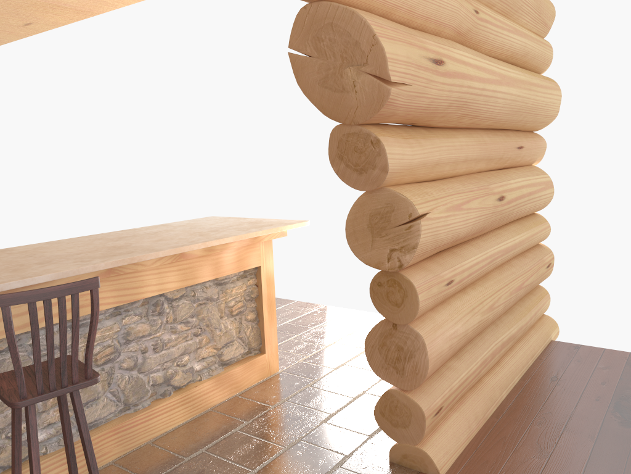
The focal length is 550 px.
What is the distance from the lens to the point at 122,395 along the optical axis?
349 cm

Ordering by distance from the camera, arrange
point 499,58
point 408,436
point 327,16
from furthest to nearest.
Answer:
point 499,58 → point 408,436 → point 327,16

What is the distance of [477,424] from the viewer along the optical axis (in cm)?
355

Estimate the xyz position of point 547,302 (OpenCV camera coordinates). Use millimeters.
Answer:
(2244, 629, 5286)

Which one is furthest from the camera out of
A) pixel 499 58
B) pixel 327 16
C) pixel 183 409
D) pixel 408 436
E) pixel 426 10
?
pixel 499 58

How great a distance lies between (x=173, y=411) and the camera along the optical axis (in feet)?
12.3

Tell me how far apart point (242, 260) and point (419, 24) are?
214 cm

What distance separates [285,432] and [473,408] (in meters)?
1.25

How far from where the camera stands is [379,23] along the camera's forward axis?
241cm

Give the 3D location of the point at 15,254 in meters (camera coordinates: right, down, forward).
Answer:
(-1.93, 0.11, 3.51)

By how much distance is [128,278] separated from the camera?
3.40m

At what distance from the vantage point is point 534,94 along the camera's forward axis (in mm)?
4313

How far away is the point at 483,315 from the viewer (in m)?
3.66

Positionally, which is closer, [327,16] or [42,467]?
[327,16]

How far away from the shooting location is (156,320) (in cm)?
364

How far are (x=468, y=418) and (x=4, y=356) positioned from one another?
274 cm

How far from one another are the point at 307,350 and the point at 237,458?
73.1 inches

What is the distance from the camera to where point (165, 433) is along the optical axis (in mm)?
3677

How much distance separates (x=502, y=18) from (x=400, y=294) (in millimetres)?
2302

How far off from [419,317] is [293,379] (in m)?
1.70

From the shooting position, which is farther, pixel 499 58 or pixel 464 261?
pixel 499 58

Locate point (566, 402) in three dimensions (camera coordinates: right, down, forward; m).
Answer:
(1.79, 1.17, 3.89)

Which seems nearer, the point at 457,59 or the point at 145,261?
the point at 457,59
